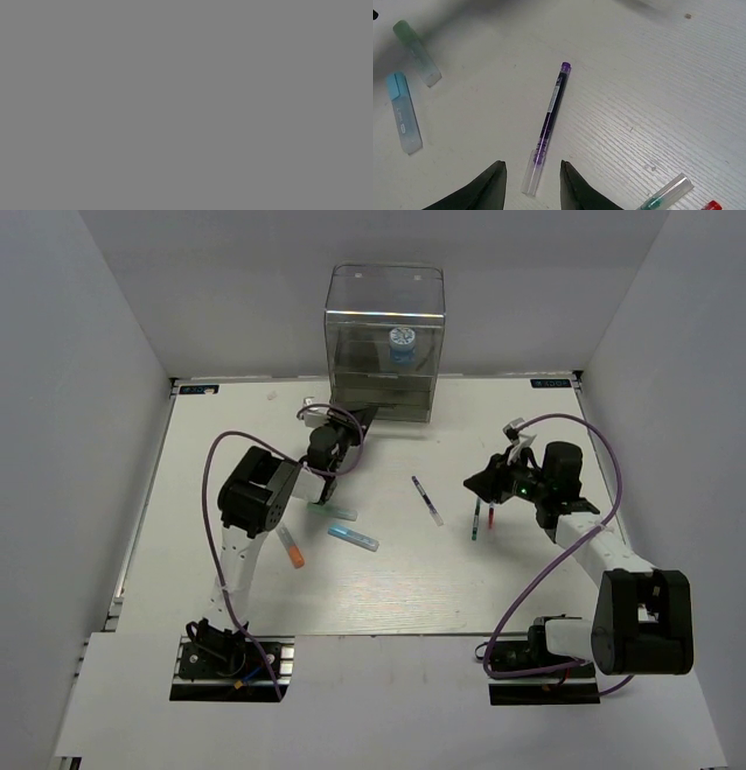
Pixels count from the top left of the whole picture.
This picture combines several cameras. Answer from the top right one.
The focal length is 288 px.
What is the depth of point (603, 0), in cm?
32.0
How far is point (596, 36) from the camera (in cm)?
30.9
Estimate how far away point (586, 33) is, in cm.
31.4
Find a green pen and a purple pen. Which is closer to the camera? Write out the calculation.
Green pen: pixel (663, 197), depth ≈ 23.7 cm
Purple pen: pixel (550, 113), depth ≈ 29.1 cm
Depths: 23.7 < 29.1
Answer: green pen
